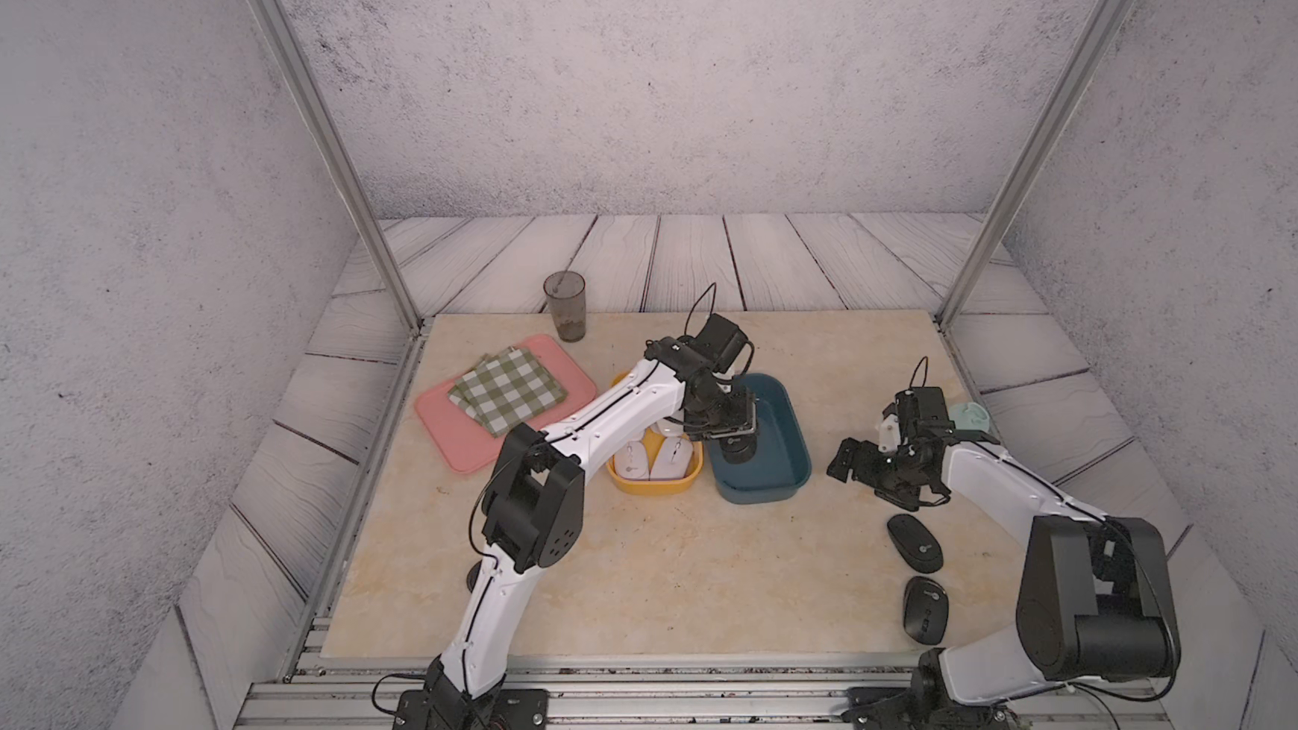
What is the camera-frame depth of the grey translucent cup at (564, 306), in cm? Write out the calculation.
Actual span ≈ 15.0 cm
Edge pixels: (564, 270), (564, 341)
Span in pixels = 341 − 270 = 71 px
Focal length ≈ 560 px
Distance = focal length × actual span / span in pixels = 560 × 15.0 / 71 = 118.3 cm
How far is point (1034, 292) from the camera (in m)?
1.001
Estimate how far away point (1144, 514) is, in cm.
78.1
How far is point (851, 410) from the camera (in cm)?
108.7
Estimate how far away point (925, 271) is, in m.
1.188
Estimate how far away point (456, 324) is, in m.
1.259
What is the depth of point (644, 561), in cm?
89.6
